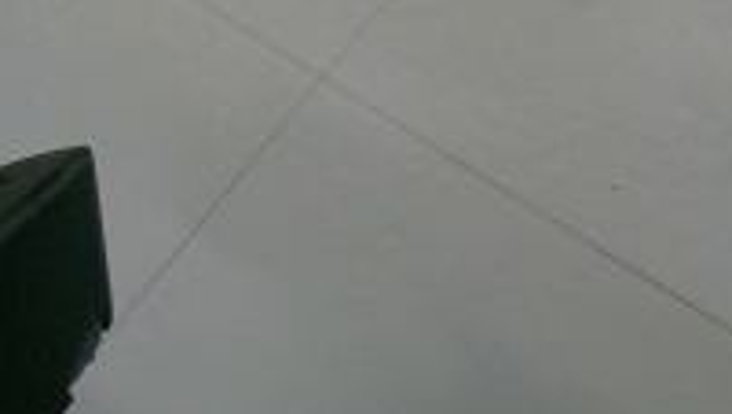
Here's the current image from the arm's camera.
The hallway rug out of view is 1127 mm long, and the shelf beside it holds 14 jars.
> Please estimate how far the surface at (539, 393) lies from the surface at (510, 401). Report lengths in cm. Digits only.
0.6
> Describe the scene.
A plain, pale grey surface fills most of the view, with two thin dark lines crossing near the top and a tiny dark speck on the right. A dark, angular part juts in from the left edge. The image is dim and slightly blurry.
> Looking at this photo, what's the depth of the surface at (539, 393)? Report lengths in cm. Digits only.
16.8
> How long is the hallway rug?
The hallway rug is 1127 mm long.
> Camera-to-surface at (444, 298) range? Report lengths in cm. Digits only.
17.7
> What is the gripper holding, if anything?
Nothing that can be seen.
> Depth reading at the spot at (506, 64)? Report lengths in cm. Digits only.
19.4
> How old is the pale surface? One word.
Unknown
